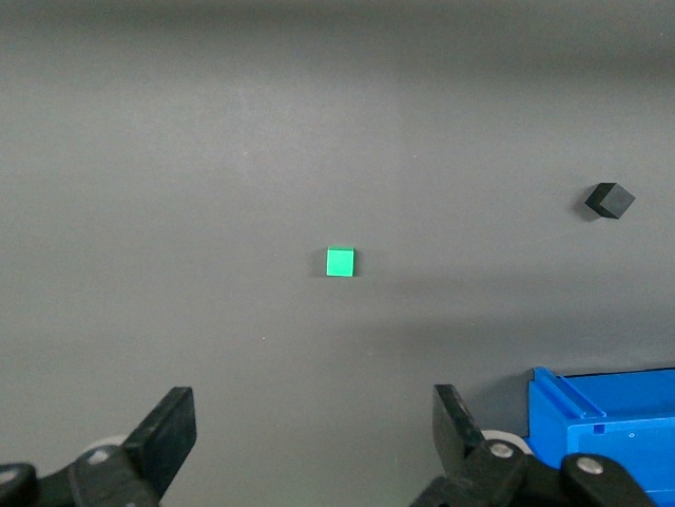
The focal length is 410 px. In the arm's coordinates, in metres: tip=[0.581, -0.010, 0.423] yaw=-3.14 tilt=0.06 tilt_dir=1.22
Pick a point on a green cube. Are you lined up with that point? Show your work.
Green cube: at (340, 263)
Where the gripper would land: (339, 260)
Offset right in the image ≈ 0.000 m
Offset up in the image ≈ -0.004 m
Image right, in the arm's axes = (cos(yaw), sin(yaw)) = (cos(-3.14), sin(-3.14)) = (-1.000, -0.002)
Image up, in the arm's axes = (-sin(yaw), cos(yaw)) = (0.002, -1.000)
Move = offset right × image right + offset up × image up = 0.000 × (-1.000, -0.002) + (-0.004) × (0.002, -1.000) = (0.000, 0.004) m
Goal = tip + move = (0.581, -0.010) + (0.000, 0.004) = (0.581, -0.006) m
Distance to move = √(0.000² + 0.004²) = 0.004 m
Lined up (within 0.02 m)? 0.004 < 0.02, so yes
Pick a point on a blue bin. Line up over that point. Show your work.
Blue bin: at (590, 417)
Where the gripper would land: (339, 260)
Offset right in the image ≈ 0.284 m
Offset up in the image ≈ -0.166 m
Image right, in the arm's axes = (cos(yaw), sin(yaw)) = (cos(-3.14), sin(-3.14)) = (-1.000, -0.002)
Image up, in the arm's axes = (-sin(yaw), cos(yaw)) = (0.002, -1.000)
Move = offset right × image right + offset up × image up = 0.284 × (-1.000, -0.002) + (-0.166) × (0.002, -1.000) = (-0.284, 0.165) m
Goal = tip + move = (0.581, -0.010) + (-0.284, 0.165) = (0.297, 0.155) m
Distance to move = √((-0.284)² + 0.165²) = 0.328 m
Lined up already (within 0.02 m)? 0.328 ≥ 0.02, so no
